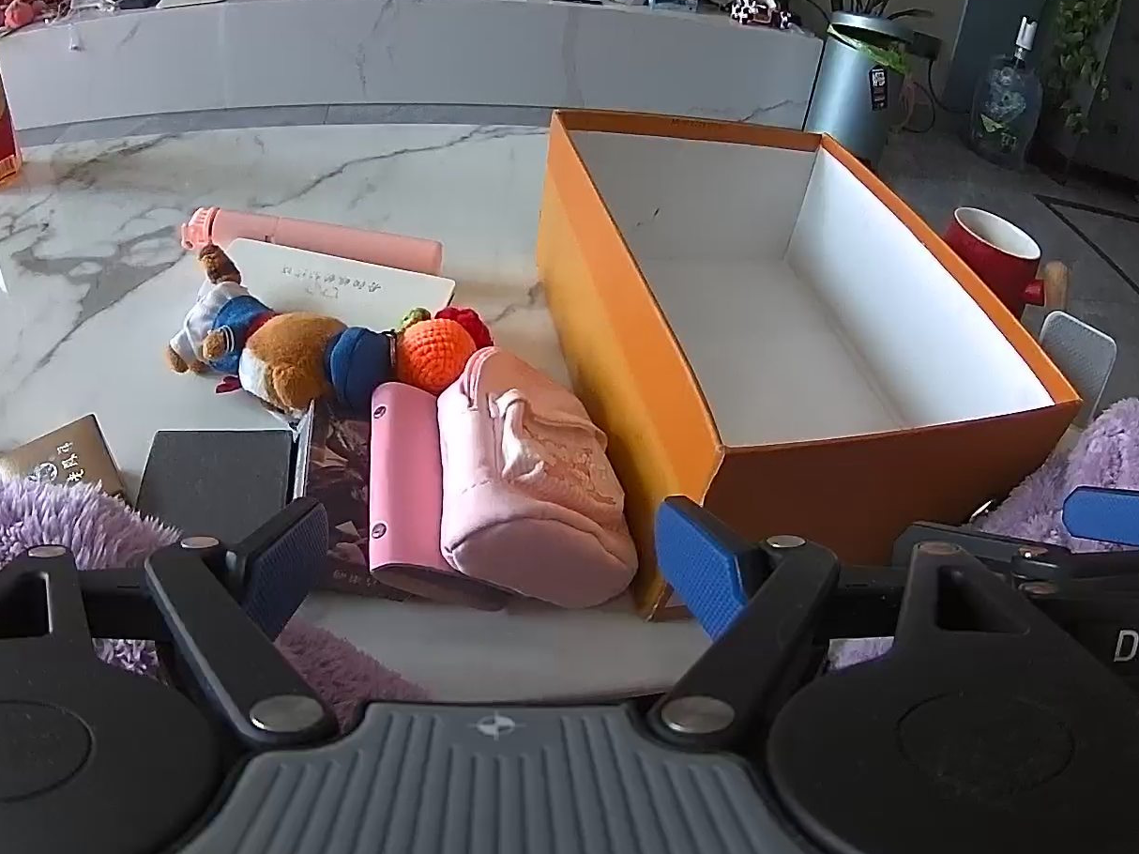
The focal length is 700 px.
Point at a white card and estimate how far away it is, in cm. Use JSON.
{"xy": [343, 284], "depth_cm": 40.6}
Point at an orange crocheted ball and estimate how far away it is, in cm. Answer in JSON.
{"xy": [434, 355], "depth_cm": 33.3}
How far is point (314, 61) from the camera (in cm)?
168.7
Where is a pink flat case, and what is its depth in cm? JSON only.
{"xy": [404, 481], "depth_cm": 28.3}
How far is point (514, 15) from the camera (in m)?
1.660
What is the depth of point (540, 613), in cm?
28.9
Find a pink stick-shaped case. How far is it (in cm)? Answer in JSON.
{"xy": [325, 240], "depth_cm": 44.1}
